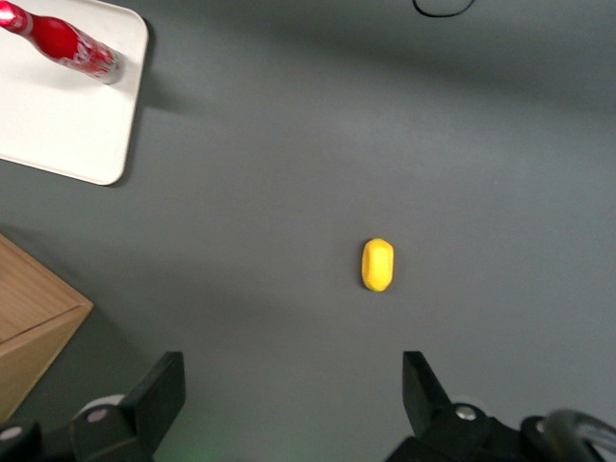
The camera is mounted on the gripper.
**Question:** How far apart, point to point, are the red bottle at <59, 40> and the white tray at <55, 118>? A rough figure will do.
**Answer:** approx. 17 cm

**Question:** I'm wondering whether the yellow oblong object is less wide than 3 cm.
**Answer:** no

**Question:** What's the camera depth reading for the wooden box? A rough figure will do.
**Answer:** approx. 53 cm

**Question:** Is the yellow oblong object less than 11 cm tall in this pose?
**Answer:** yes

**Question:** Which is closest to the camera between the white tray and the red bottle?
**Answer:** the red bottle

